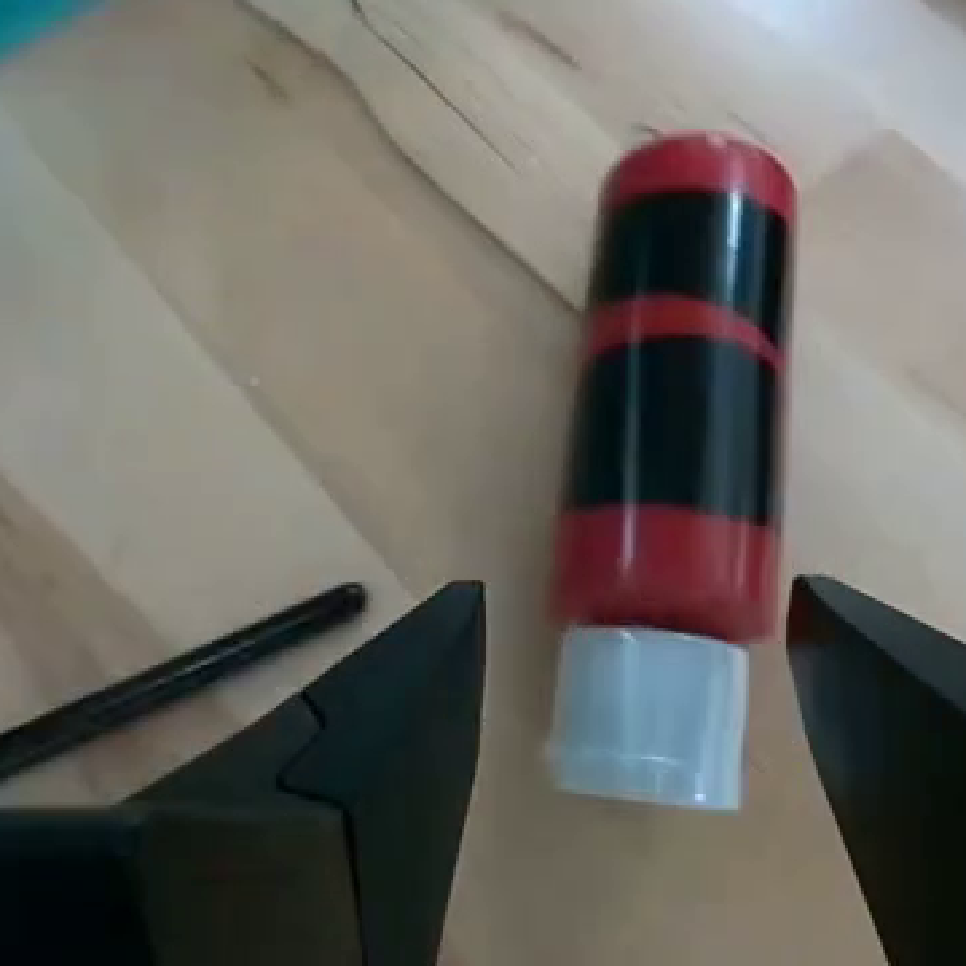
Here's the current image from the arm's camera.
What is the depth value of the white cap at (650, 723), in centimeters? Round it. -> Around 11 centimeters.
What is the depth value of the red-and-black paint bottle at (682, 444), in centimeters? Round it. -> Around 12 centimeters.
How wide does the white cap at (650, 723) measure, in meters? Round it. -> Maybe 0.03 meters.
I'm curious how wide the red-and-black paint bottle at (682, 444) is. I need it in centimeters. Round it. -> roughly 3 centimeters
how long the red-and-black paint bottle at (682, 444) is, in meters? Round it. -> Around 0.10 meters, longest side.
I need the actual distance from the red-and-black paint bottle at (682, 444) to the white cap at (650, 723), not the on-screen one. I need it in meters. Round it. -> It comes to 0.04 meters.
